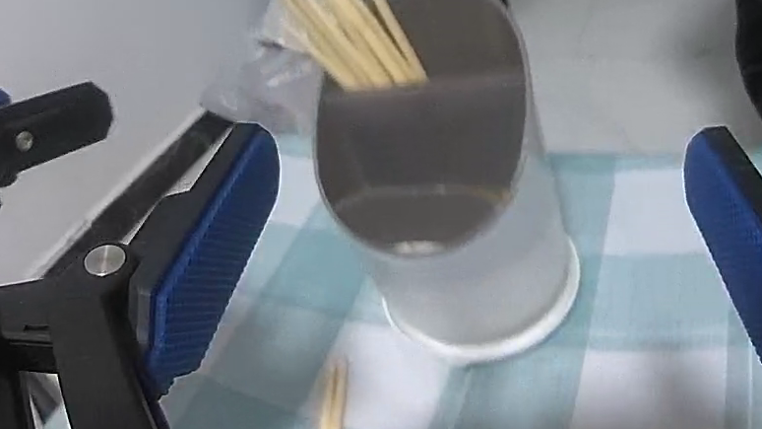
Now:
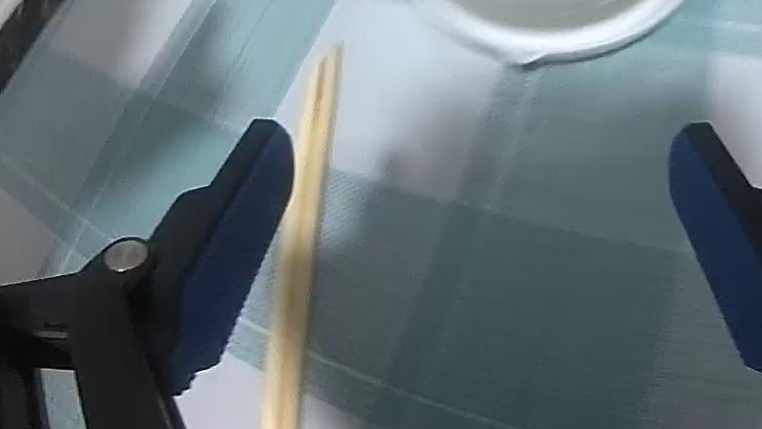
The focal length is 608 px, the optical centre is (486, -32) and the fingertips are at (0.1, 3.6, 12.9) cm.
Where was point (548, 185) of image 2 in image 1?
out of view
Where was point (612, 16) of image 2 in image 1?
[519, 333]
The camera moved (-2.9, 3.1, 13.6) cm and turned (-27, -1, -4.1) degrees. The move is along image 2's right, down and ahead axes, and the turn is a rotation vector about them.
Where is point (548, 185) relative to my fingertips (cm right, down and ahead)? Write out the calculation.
Match in image 1: out of view, so can't triangulate
Estimated depth ~ 17.6 cm
Right of the camera ~ 1.9 cm
Down from the camera ~ 6.6 cm
Offset = (right, down, depth) - fingertips = (1.9, 6.6, 17.6) - (0.1, 3.6, 12.9) = (1.8, 3.0, 4.7) cm
Between the fingers? no
